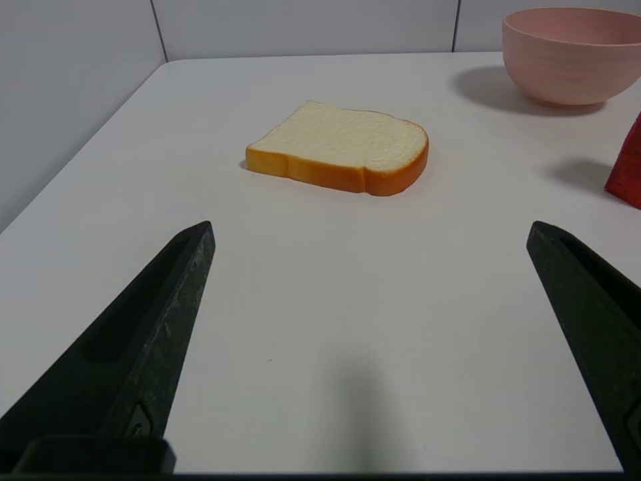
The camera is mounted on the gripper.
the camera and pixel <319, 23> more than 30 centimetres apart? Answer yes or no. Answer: Yes.
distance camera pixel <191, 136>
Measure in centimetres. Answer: 45.0 centimetres or so.
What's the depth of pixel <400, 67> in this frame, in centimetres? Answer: The camera is 58.0 centimetres from pixel <400, 67>.
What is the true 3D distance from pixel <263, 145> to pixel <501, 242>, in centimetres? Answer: Looks like 21.4 centimetres.
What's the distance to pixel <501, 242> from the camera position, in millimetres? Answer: Its depth is about 304 millimetres.
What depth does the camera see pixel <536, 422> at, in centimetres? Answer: Its depth is about 21.0 centimetres.
